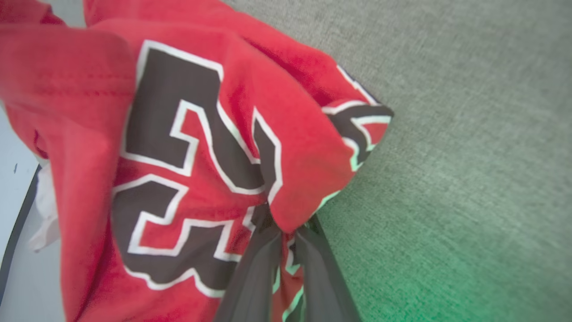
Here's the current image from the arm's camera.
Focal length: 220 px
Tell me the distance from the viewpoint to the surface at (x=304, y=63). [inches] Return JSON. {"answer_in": 3.2}
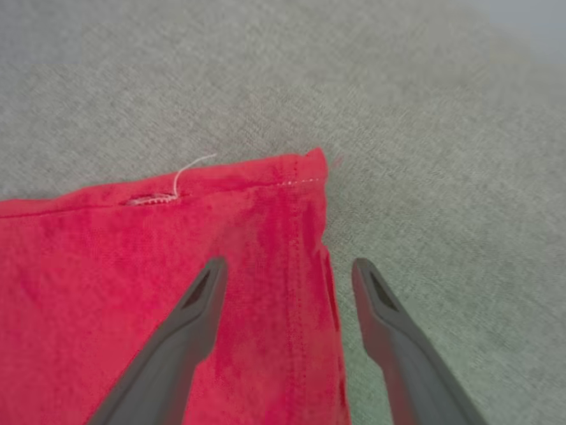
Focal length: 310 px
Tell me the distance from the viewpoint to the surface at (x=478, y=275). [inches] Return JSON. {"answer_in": 5.2}
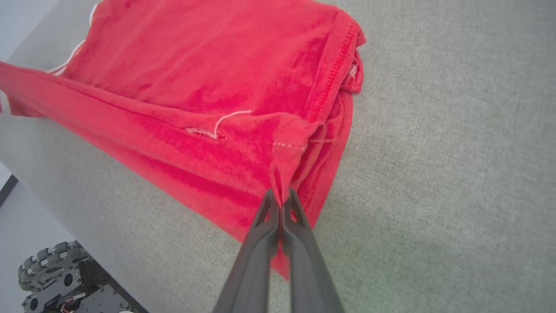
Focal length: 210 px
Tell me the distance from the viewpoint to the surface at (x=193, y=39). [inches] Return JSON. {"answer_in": 9.0}
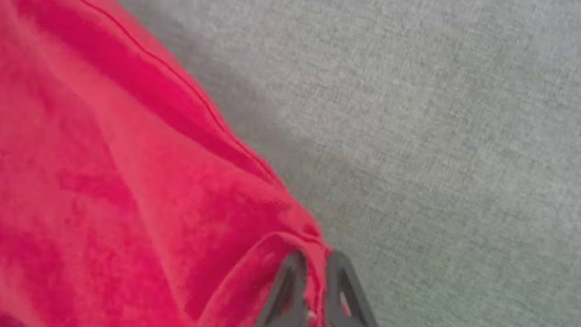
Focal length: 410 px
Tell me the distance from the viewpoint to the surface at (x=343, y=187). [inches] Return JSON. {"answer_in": 6.2}
